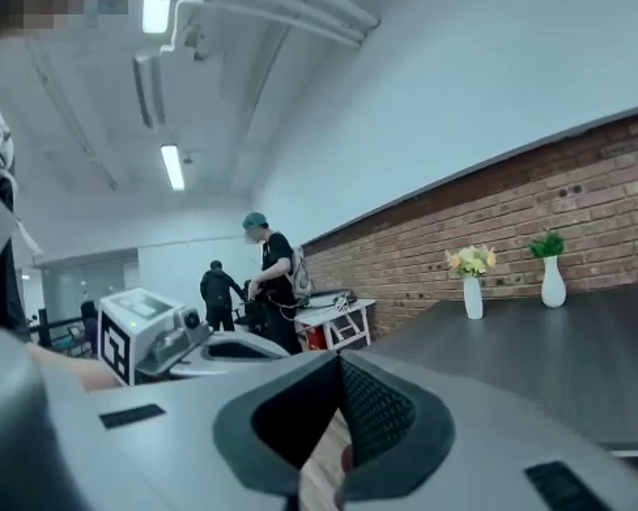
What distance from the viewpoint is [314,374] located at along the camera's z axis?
0.298ft

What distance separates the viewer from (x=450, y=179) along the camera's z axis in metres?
0.868

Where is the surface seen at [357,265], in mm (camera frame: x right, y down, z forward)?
(345, 94, 1747)

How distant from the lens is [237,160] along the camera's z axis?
3.223m

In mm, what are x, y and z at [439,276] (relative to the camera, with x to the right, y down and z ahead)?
(734, 129, 1070)

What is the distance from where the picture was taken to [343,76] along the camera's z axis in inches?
53.45

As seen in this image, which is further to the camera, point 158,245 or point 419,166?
point 158,245

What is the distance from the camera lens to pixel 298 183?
89.73 inches

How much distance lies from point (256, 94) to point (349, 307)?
255.9cm

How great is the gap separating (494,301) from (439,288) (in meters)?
0.346

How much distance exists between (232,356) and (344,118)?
1.778 metres

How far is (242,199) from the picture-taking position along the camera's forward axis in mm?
4386

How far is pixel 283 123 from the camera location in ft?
8.193

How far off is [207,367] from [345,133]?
1727 millimetres

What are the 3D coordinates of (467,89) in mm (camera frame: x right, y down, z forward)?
(699, -820, 630)

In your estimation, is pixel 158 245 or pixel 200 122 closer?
pixel 200 122

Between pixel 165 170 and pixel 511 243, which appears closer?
pixel 511 243

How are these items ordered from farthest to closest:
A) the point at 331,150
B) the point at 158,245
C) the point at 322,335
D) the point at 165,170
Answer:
1. the point at 158,245
2. the point at 165,170
3. the point at 322,335
4. the point at 331,150

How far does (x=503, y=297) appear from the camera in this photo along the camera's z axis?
746 mm

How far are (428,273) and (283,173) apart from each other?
232.8 centimetres

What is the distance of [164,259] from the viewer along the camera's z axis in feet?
11.309

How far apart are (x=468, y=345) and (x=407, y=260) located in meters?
0.805

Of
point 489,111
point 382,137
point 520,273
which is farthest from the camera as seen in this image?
point 382,137
